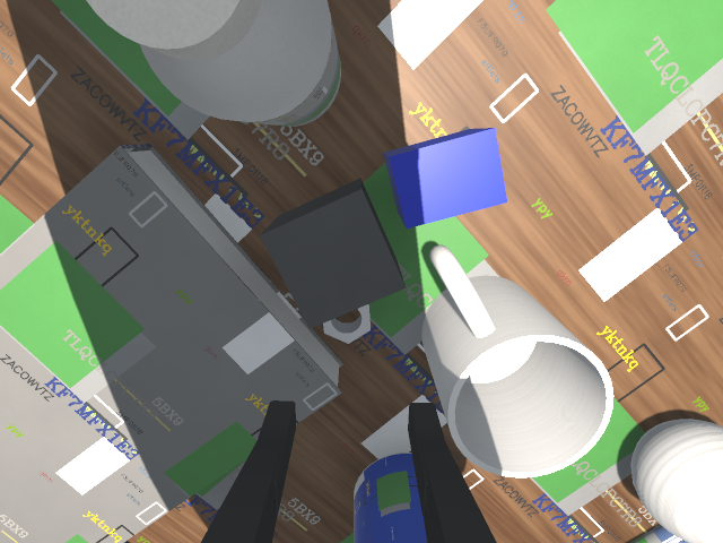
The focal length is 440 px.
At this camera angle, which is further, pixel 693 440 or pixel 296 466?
pixel 296 466

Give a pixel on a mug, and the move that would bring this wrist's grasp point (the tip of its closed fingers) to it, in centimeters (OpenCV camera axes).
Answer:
(516,386), offset (9.1, 1.8, 10.6)

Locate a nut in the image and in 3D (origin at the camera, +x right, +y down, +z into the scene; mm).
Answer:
(349,328), at (-7, 32, 249)

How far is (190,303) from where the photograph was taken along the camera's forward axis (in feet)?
0.72

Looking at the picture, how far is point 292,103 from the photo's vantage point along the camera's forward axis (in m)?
0.13

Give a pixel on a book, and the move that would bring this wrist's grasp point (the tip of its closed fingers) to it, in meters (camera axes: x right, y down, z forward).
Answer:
(137, 356), offset (-0.112, -0.004, 0.082)

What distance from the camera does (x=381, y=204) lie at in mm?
237

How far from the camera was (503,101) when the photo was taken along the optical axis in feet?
0.73

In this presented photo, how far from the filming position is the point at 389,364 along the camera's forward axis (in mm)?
265

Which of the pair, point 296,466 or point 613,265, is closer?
point 613,265

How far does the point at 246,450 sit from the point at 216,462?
0.02m

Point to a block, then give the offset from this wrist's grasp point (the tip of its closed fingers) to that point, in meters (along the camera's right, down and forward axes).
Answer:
[333,255], offset (-0.009, -0.055, 0.049)

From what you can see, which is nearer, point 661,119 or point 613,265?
point 661,119

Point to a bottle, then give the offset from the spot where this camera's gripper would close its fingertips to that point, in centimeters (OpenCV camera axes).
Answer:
[249, 69], offset (-2.3, -9.4, -4.3)

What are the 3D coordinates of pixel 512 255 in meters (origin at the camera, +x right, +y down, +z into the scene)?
(0.083, -0.009, 0.246)

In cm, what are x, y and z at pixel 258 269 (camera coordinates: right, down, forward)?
(-5.7, -0.1, 24.5)

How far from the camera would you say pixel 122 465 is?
24.7 centimetres

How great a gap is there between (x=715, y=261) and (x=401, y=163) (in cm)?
19.5

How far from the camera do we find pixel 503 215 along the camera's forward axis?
239mm

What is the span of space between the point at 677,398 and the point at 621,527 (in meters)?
0.10

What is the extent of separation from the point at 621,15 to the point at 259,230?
0.679ft

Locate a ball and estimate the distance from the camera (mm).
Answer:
[682, 477], 232 mm

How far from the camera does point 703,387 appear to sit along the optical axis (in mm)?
272
